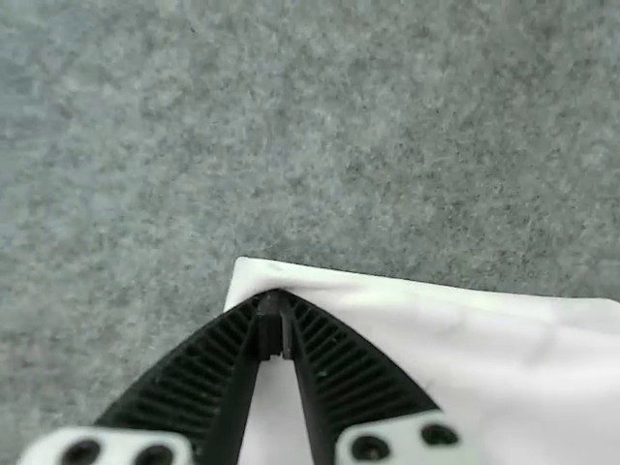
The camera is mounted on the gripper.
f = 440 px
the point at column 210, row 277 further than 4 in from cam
yes
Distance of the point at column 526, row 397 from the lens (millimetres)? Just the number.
136
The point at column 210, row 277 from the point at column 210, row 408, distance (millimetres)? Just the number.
48
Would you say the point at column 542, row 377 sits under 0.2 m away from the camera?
yes
